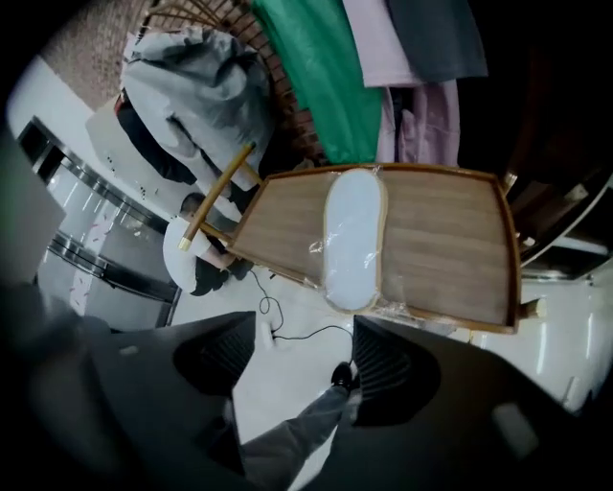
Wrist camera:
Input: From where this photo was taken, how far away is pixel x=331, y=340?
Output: 76.3 cm
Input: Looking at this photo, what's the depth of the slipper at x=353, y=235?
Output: 25.5 cm
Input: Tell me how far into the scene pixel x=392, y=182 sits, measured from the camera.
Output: 27.3 cm
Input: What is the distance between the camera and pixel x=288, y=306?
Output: 98.2 cm
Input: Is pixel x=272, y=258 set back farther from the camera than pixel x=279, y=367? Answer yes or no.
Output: no
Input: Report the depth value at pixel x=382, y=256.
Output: 23.3 cm
